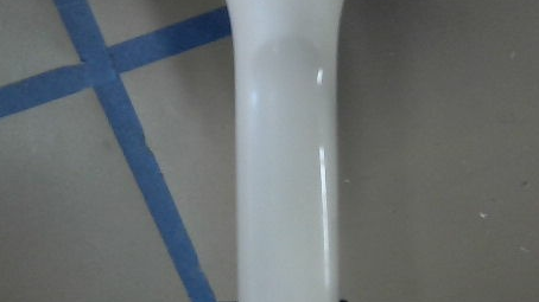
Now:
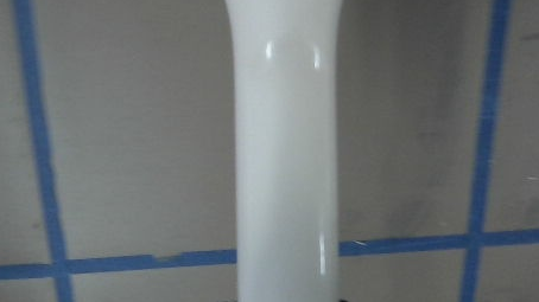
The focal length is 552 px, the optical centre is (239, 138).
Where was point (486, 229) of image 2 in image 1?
out of view
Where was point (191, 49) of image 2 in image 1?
out of view
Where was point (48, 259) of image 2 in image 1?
[66, 64]
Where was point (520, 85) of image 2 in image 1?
out of view
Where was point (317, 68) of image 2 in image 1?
moved
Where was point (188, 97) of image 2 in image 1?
out of view
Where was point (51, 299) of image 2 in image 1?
[92, 136]
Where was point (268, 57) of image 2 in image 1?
moved
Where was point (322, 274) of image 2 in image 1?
moved
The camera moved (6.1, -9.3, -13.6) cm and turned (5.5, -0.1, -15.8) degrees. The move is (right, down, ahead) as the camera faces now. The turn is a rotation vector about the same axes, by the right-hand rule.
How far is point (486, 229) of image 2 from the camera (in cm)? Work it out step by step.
In image 1: out of view, so can't triangulate
Estimated depth: about 32.6 cm
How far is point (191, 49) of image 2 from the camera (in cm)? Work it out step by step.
In image 1: out of view, so can't triangulate
Estimated depth: about 28.4 cm
